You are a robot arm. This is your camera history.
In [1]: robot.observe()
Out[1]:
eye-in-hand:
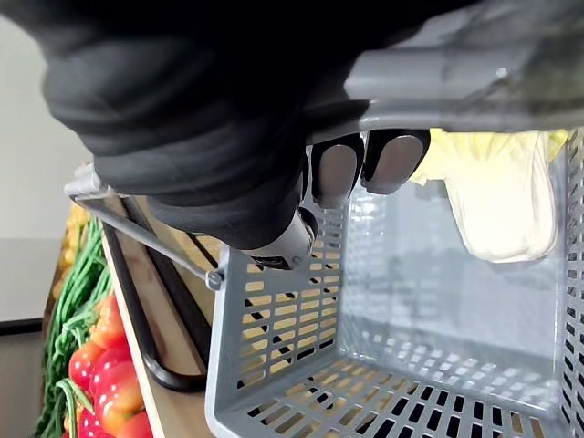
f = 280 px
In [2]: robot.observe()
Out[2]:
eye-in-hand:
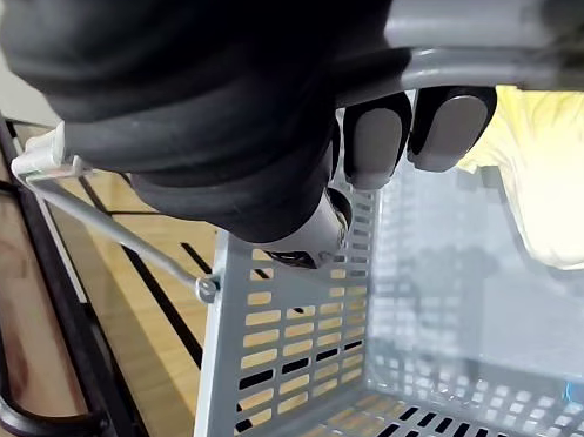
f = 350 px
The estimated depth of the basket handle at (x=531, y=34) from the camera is 5.7 cm.
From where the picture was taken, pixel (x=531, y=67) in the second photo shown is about 6.2 cm away.
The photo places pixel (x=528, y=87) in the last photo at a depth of 6.7 cm.
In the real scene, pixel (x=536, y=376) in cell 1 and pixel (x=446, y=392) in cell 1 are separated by 7.7 cm, point to point.
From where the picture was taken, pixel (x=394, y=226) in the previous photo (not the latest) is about 32.5 cm away.
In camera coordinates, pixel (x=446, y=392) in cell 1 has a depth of 26.2 cm.
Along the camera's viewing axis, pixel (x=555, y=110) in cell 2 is 21.8 cm out.
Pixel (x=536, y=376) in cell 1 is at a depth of 24.3 cm.
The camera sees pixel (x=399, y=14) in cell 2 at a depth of 6.1 cm.
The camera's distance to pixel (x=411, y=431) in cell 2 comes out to 26.5 cm.
